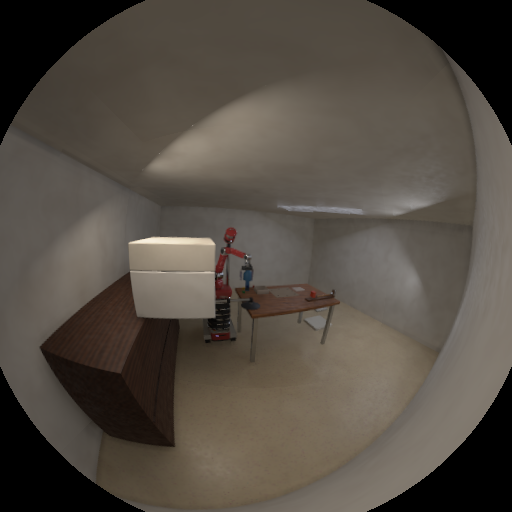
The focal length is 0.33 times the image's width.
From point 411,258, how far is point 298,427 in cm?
329.0

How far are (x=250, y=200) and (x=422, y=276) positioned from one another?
3.609m

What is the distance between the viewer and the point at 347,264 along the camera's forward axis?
3.957 m

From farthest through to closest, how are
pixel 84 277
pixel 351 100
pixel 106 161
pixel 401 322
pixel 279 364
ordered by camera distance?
pixel 401 322
pixel 279 364
pixel 84 277
pixel 106 161
pixel 351 100

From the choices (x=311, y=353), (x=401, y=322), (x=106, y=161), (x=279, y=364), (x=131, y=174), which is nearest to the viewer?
(x=106, y=161)

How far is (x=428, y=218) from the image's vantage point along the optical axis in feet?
5.557

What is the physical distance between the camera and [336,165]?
103.6 centimetres

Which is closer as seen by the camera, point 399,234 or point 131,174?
point 131,174

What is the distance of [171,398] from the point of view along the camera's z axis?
107.3 cm

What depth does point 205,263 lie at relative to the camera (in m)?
1.016

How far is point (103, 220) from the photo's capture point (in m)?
1.244

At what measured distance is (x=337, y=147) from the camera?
775 mm

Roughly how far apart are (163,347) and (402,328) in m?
4.019

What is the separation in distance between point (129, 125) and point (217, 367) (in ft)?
8.060

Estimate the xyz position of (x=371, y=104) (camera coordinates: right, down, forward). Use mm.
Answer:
(446, -585, 343)

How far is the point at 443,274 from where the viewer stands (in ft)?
5.116

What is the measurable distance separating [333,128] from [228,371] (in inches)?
96.75

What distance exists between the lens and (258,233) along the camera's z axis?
4763mm

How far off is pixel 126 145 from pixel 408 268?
425.1 cm

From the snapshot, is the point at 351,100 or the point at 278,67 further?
the point at 351,100

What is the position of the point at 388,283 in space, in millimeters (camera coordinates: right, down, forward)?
(2806, 582, 2753)

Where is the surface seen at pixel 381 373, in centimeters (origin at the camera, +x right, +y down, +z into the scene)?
(172.4, 161.4, 143.9)

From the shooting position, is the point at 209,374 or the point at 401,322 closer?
the point at 209,374
